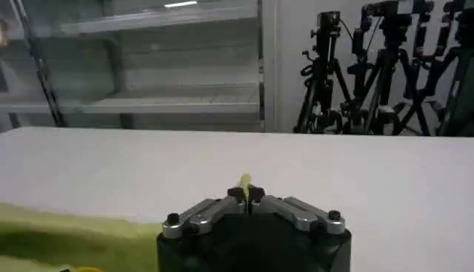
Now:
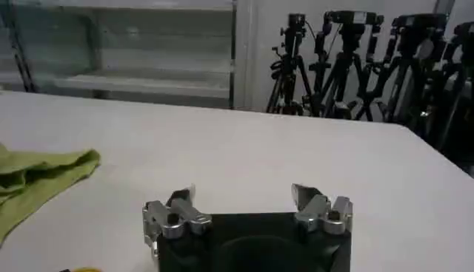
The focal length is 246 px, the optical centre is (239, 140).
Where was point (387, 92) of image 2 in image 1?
[443, 90]
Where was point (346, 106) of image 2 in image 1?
[393, 110]
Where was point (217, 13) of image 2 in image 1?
[239, 22]
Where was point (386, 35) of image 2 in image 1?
[437, 24]
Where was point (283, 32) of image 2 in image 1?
[314, 34]
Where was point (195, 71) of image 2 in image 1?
[219, 84]
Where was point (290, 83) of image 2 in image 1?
[327, 90]
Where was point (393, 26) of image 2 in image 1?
[445, 12]
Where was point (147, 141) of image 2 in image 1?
[173, 185]
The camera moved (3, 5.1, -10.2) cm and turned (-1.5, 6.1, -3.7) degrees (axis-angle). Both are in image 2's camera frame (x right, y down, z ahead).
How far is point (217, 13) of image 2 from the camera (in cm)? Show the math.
Match in image 1: (239, 22)
Lens distortion: small
Corrected for the turn = (239, 22) rotated by (1.5, -6.1, 3.7) degrees = (221, 13)
Parallax in x = 221 - 217 = 4 px, too small to triangulate
Depth: about 131.3 cm
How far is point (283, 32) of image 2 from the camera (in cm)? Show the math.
Match in image 1: (314, 34)
Lens distortion: small
Corrected for the turn = (314, 34) rotated by (1.5, -6.1, 3.7) degrees = (294, 34)
Parallax in x = 294 - 283 = 11 px
Pixels from centre = 294 - 239 = 55 px
Depth = (focal length * move right - pixels from centre * move ahead) / parallax = (246 * 3 - 55 * (-10.2)) / 11 = (738 - (-561)) / 11 = 1299 / 11 = 118.1 cm
